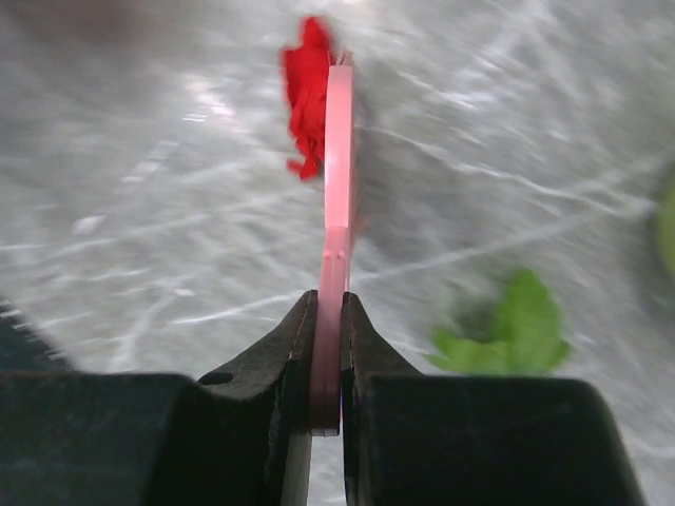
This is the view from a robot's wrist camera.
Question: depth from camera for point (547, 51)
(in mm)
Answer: About 243 millimeters

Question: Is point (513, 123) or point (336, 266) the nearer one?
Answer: Point (336, 266)

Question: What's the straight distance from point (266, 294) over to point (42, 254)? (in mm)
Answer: About 181 millimeters

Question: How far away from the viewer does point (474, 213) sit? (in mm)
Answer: About 282 millimeters

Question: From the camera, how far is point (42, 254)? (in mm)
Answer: About 324 millimeters

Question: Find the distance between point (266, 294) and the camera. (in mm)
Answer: About 319 millimeters

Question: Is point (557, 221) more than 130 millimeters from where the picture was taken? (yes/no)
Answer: Yes

